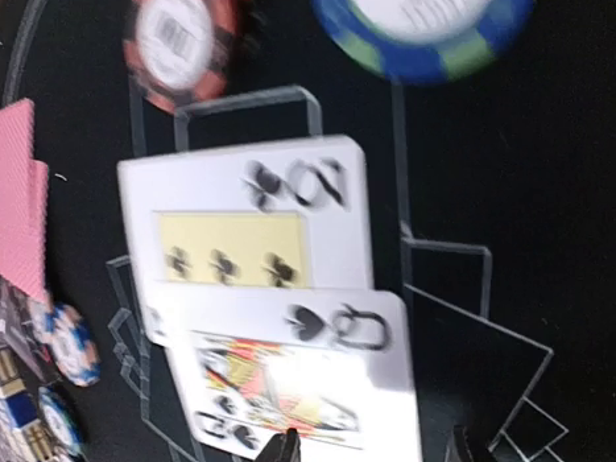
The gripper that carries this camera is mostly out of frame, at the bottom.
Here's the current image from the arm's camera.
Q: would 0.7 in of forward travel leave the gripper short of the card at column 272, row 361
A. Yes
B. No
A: A
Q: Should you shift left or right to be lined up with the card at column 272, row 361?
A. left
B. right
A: A
